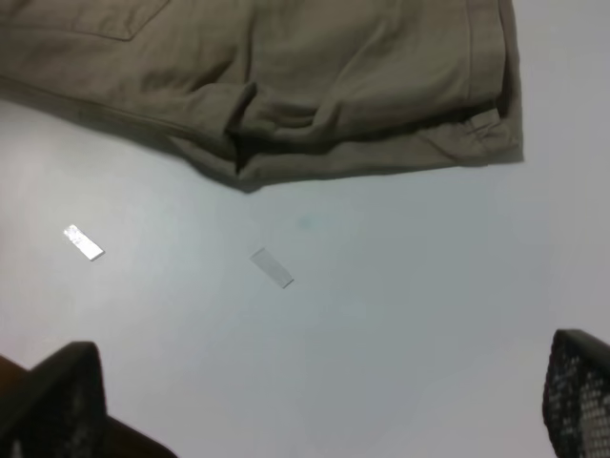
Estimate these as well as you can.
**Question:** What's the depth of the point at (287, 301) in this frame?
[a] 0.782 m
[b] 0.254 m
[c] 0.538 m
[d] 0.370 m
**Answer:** [d] 0.370 m

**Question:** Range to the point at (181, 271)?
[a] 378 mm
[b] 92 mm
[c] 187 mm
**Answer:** [a] 378 mm

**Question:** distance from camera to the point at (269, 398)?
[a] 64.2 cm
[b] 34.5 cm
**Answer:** [b] 34.5 cm

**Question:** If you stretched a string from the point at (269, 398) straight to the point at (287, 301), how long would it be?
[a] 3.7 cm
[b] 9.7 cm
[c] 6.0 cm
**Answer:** [c] 6.0 cm

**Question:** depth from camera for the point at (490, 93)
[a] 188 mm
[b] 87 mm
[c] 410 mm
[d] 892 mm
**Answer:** [c] 410 mm

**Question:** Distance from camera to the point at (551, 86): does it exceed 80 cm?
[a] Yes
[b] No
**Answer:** [b] No

